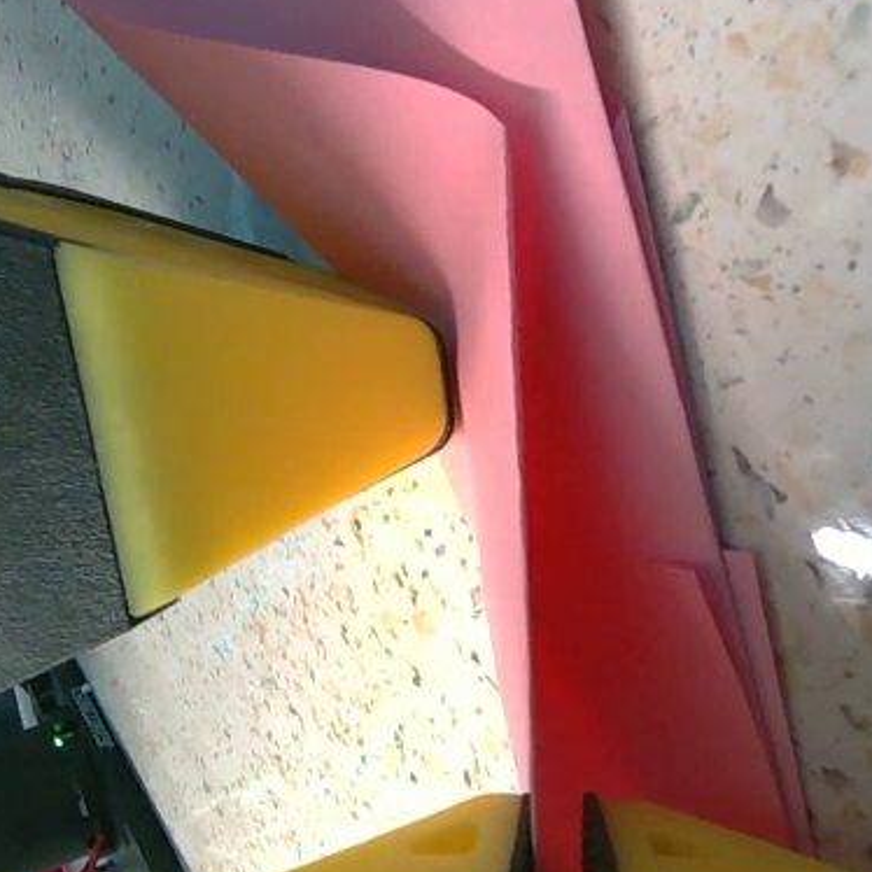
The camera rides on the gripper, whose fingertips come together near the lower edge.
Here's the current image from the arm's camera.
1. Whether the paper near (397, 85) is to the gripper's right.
No.
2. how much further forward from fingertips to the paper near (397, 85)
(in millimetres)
Around 31 millimetres to go.
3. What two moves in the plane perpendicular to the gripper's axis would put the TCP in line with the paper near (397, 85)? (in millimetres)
It's 17 millimetres left and 69 millimetres up.
